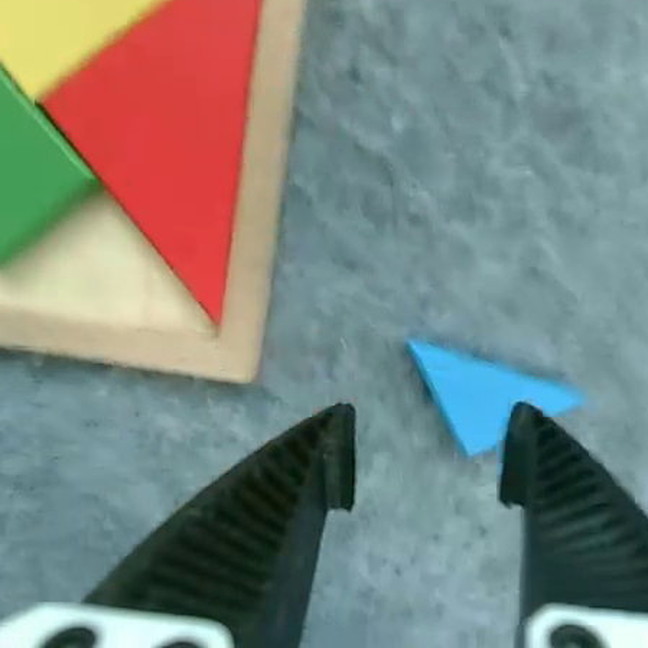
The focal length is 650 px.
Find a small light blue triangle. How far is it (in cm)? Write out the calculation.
Position in the image: (475, 391)
Edge pixels: (469, 455), (497, 364)
Span in pixels = sqrt((497 - 469)^2 + (455 - 364)^2) = 95 px
Physical span ≈ 2.4 cm
Distance from the camera = focal length * physical span / span in pixels = 650 * 2.4 / 95 = 16.4 cm
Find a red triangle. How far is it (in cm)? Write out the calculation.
Position in the image: (152, 113)
Edge pixels: (49, 114), (241, 138)
Span in pixels = sqrt((241 - 49)^2 + (138 - 114)^2) = 193 px
Physical span ≈ 4.5 cm
Distance from the camera = focal length * physical span / span in pixels = 650 * 4.5 / 193 = 15.2 cm
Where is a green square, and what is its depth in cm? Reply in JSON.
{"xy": [0, 171], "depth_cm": 15.5}
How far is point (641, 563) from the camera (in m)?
0.085
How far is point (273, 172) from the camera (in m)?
0.157
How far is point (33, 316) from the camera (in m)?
0.162
